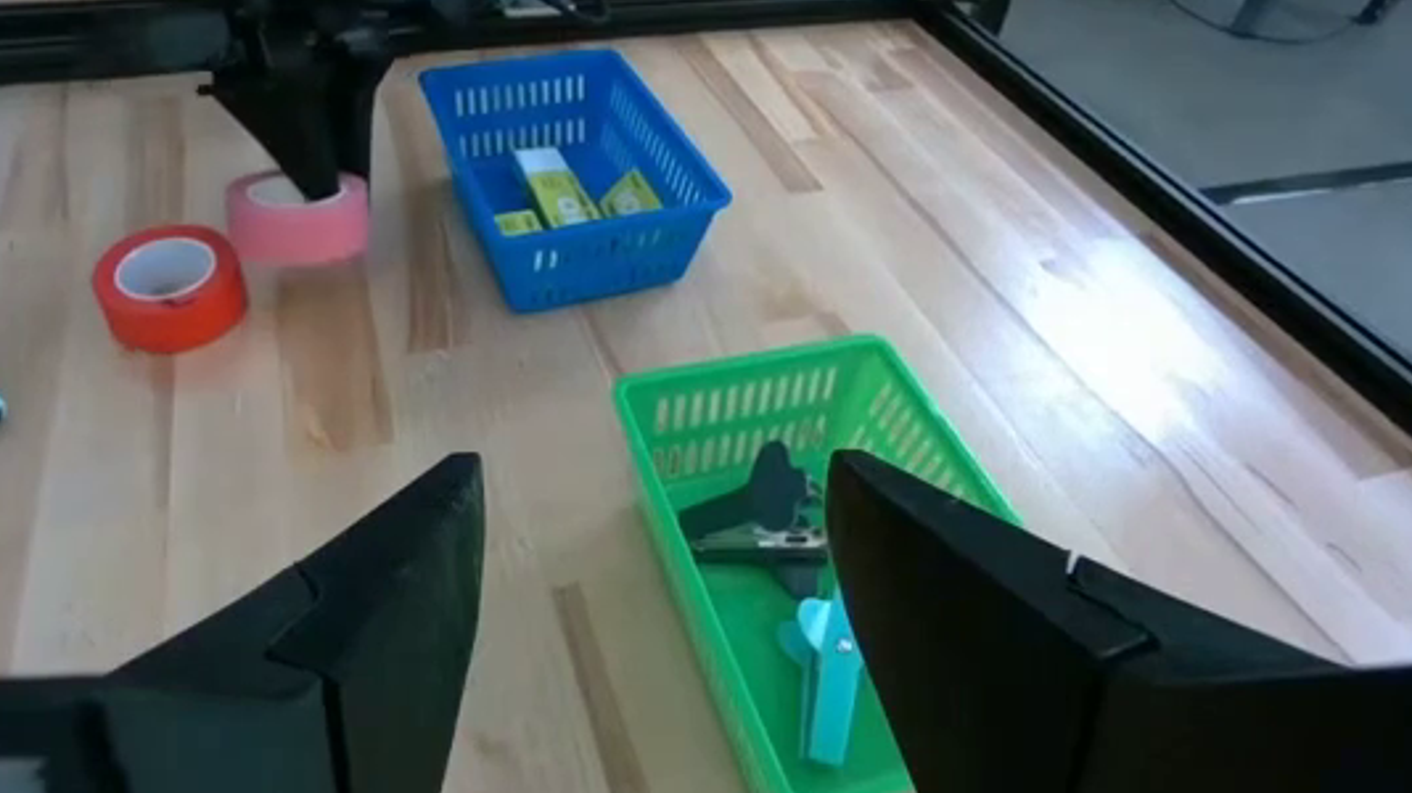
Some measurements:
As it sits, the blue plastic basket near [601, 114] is five centimetres tall.
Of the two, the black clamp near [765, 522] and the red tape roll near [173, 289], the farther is the red tape roll.
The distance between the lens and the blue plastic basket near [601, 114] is fifty centimetres.
